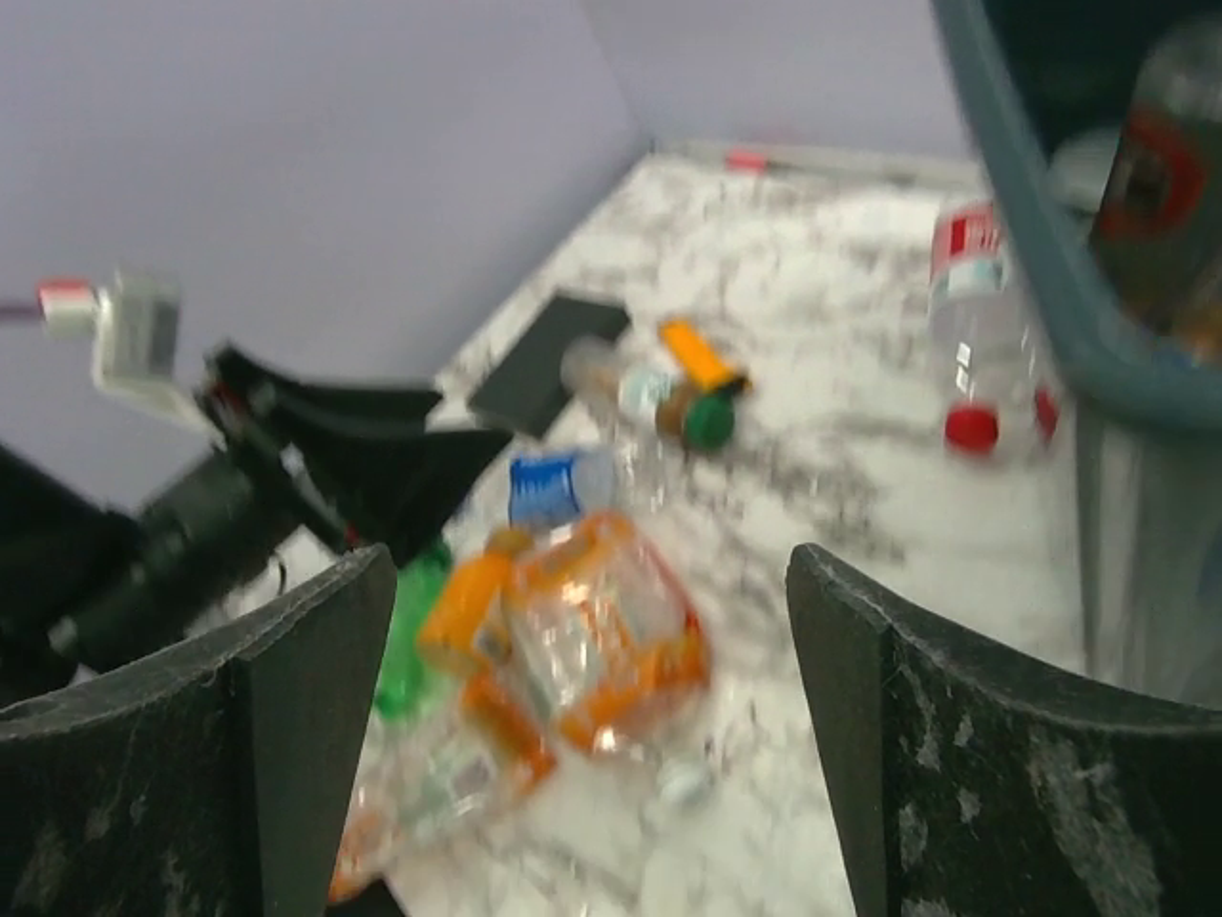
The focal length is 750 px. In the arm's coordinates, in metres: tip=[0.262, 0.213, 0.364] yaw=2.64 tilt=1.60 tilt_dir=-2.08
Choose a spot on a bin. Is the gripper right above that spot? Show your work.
Bin: pixel (1045, 71)
Spot straight below the gripper: (873, 907)
Error right in the picture ≈ 0.187 m
Error up in the picture ≈ 0.289 m
Picture right, in the arm's axes = (cos(yaw), sin(yaw)) = (cos(2.64), sin(2.64)) = (-0.877, 0.481)
Picture up, in the arm's axes = (-sin(yaw), cos(yaw)) = (-0.481, -0.877)
Move = error right · picture right + error up · picture up = 0.187 · (-0.877, 0.481) + 0.289 · (-0.481, -0.877) = (-0.303, -0.164) m
Target = tip + move = (0.262, 0.213) + (-0.303, -0.164) = (-0.041, 0.049) m
Length of the move = √((-0.303)² + (-0.164)²) = 0.345 m
Lined up (within 0.02 m)? 0.345 ≥ 0.02, so no
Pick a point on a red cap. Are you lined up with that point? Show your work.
Red cap: pixel (974, 428)
Spot straight below the gripper: (873, 907)
Error right in the picture ≈ 0.127 m
Error up in the picture ≈ 0.244 m
Picture right, in the arm's axes = (cos(yaw), sin(yaw)) = (cos(2.64), sin(2.64)) = (-0.877, 0.481)
Picture up, in the arm's axes = (-sin(yaw), cos(yaw)) = (-0.481, -0.877)
Move = error right · picture right + error up · picture up = 0.127 · (-0.877, 0.481) + 0.244 · (-0.481, -0.877) = (-0.229, -0.153) m
Target = tip + move = (0.262, 0.213) + (-0.229, -0.153) = (0.033, 0.060) m
Length of the move = √((-0.229)² + (-0.153)²) = 0.275 m
Lined up (within 0.02 m)? 0.275 ≥ 0.02, so no
